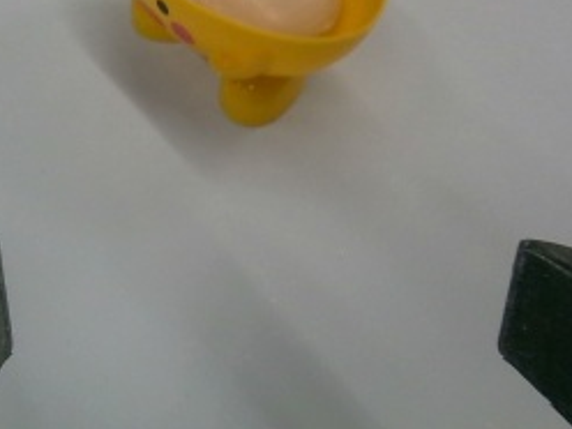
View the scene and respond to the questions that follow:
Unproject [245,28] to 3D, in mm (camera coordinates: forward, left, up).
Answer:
(151, 12, 55)

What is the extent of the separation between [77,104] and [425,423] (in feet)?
0.569

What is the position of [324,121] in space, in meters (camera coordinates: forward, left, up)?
(0.204, -0.014, 0.037)

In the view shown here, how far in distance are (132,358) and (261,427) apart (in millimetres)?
46

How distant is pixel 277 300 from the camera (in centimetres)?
16.8

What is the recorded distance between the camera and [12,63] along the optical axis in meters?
0.208

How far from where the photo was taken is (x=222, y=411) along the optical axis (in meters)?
0.150

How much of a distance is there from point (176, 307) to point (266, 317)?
0.099 ft

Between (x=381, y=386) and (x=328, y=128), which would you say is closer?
(x=381, y=386)

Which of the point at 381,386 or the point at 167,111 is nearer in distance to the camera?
the point at 381,386

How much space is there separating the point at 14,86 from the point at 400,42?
6.57 inches

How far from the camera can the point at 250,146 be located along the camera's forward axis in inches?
7.72

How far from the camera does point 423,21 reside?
0.234 metres

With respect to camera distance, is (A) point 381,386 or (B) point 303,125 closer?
(A) point 381,386

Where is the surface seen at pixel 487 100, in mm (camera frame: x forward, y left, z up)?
(215, -80, 46)

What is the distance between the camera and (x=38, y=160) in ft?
0.609

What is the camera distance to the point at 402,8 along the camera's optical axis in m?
0.237

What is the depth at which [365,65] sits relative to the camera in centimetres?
21.9

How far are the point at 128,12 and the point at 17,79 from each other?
0.196 ft

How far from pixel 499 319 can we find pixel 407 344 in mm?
32

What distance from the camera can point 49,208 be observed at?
17.6cm
